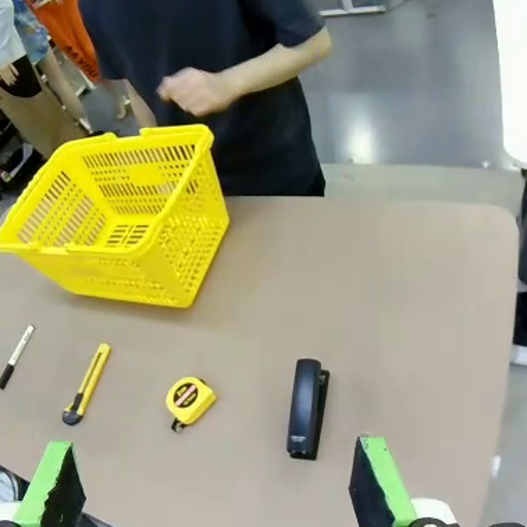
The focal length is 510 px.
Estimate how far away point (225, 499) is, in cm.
59.1
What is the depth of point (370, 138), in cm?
221.6
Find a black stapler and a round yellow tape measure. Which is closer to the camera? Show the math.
Black stapler: pixel (309, 409), depth ~ 57.1 cm
Round yellow tape measure: pixel (188, 399), depth ~ 67.6 cm
Depths: 57.1 < 67.6
Closer: black stapler
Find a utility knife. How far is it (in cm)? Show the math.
Pixel: (88, 383)
Endpoints: (67, 424), (109, 347)
Size in the image = sqrt((109 - 67)**2 + (424 - 347)**2) = 88 px
Real size ~ 14.2 cm
Distance = focal length * real size / size in the image = 510 * 14.2 / 88 = 82.3 cm
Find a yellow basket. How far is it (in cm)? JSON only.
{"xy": [121, 213], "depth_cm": 99.5}
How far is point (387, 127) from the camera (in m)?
2.223
